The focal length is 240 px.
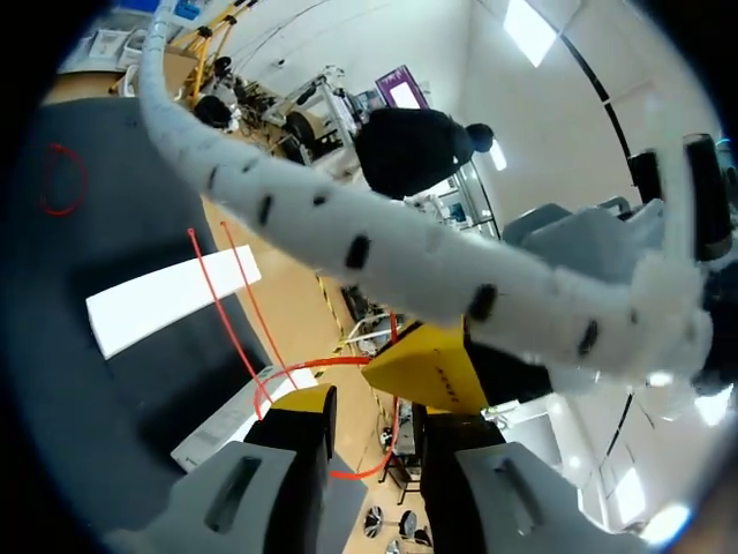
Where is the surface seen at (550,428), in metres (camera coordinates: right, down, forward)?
(3.978, 3.318, 3.675)

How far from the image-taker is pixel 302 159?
7.377 ft

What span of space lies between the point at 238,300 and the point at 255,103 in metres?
2.397

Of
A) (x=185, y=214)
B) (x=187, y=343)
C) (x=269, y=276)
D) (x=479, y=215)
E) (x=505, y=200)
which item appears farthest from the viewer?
(x=479, y=215)

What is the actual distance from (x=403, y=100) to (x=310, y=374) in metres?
2.304

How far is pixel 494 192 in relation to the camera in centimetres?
487.4

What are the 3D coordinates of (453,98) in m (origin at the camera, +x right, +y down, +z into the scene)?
(1.655, -3.869, 3.854)

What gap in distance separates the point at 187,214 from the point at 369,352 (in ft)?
7.401

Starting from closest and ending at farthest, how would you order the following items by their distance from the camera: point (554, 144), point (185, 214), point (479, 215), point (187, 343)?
1. point (187, 343)
2. point (185, 214)
3. point (554, 144)
4. point (479, 215)

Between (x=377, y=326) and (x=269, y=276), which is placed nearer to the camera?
(x=269, y=276)

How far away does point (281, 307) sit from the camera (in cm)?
157.6

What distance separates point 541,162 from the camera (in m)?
2.220

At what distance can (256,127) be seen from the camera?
173.3cm

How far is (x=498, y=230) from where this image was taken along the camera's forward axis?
540.4 cm

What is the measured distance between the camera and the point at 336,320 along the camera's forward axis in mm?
2165

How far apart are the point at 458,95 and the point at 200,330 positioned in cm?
558.1

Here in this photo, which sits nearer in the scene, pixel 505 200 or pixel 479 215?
pixel 505 200

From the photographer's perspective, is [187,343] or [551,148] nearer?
[187,343]

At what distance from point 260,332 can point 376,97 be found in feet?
7.406

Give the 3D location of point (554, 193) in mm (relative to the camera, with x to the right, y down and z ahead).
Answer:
(2195, -1092, 2243)

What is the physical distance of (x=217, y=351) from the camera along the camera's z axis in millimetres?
348

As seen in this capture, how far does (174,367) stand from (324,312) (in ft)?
5.887

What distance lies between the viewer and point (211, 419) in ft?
0.891
